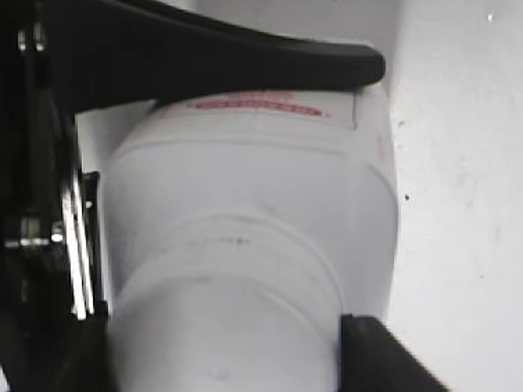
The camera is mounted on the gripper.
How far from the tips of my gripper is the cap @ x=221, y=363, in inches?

0.7 in.

